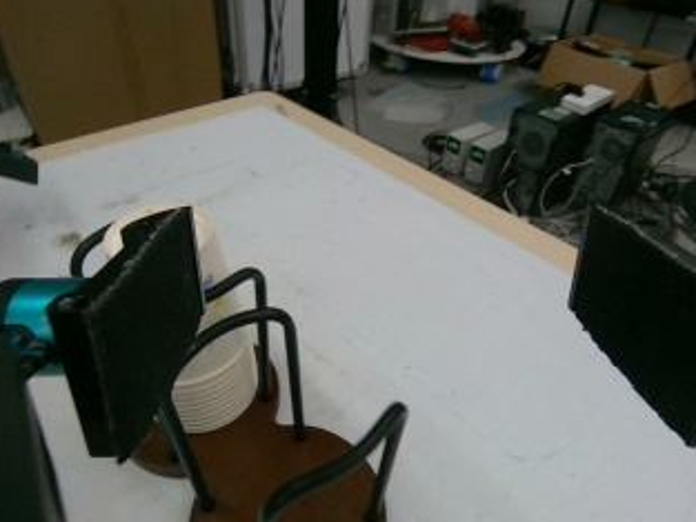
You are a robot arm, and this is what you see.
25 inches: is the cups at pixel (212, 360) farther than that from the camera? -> nope
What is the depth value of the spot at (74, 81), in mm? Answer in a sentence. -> The spot at (74, 81) lies at roughly 1711 millimetres from the camera.
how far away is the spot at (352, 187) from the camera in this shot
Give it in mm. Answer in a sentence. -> Along the camera's viewing axis, the spot at (352, 187) is 557 millimetres out.
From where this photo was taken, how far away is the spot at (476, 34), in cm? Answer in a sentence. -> Seen from the camera, the spot at (476, 34) lies at a depth of 273.5 centimetres.
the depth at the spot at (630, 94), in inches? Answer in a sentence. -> The estimated depth of the spot at (630, 94) from the camera is 86.3 inches.
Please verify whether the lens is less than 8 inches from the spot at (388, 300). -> nope
